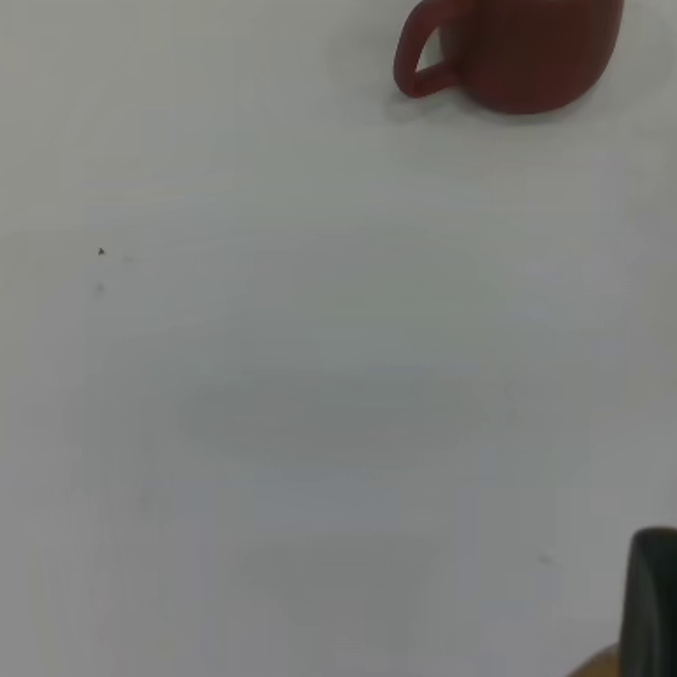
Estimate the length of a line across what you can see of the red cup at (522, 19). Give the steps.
Real size ≈ 10.9 cm
Endpoints: (407, 19), (619, 19)
Apparent size = 619 − 407 = 212 px
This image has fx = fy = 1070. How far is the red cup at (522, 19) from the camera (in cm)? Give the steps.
Depth = focal length × real size ÷ apparent size = 1070 × 10.9 ÷ 212 = 55.0 cm
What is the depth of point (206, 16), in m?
0.622
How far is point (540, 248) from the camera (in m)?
0.553
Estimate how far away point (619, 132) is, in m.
0.583
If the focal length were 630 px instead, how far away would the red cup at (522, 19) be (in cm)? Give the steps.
Depth = focal length × real size ÷ apparent size = 630 × 10.9 ÷ 212 = 32.4 cm
